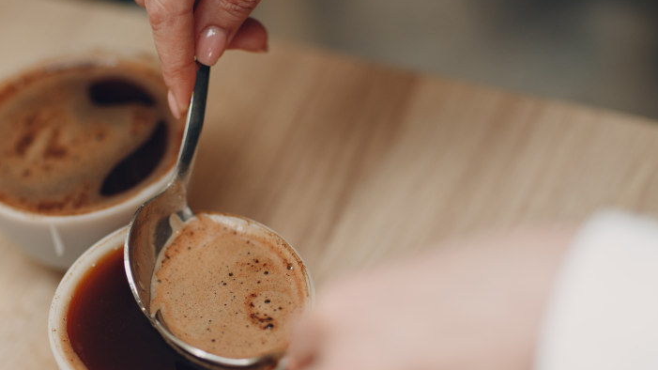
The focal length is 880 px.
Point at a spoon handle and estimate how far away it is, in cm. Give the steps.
Location: (192, 127)
Endpoints: (182, 186), (206, 65)
Size in the image = sqrt((206 - 182)**2 + (186 - 65)**2) = 123 px
Real size ~ 4.9 cm
Depth = focal length * real size / size in the image = 880 * 4.9 / 123 = 35.1 cm
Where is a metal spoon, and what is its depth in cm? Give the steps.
Location: (160, 233)
Endpoints: (191, 360), (199, 64)
Size in the image = sqrt((199 - 191)**2 + (360 - 64)**2) = 296 px
Real size ~ 10.9 cm
Depth = focal length * real size / size in the image = 880 * 10.9 / 296 = 32.4 cm
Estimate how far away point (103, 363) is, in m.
0.30
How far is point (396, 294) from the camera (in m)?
0.23
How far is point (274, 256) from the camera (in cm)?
31.9
